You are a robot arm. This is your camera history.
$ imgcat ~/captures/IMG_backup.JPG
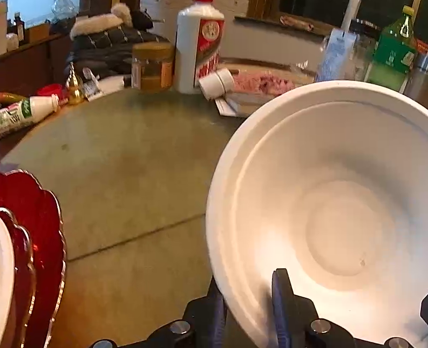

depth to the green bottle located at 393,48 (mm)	478
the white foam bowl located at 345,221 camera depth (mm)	142
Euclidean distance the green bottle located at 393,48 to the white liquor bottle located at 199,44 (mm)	486
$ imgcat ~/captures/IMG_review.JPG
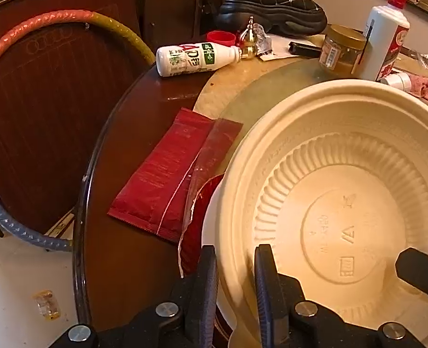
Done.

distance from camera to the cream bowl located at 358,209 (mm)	156
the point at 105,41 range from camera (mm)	984
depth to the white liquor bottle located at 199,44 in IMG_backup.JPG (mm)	377
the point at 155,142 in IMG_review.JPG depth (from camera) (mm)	358
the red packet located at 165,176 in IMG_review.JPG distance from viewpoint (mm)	303
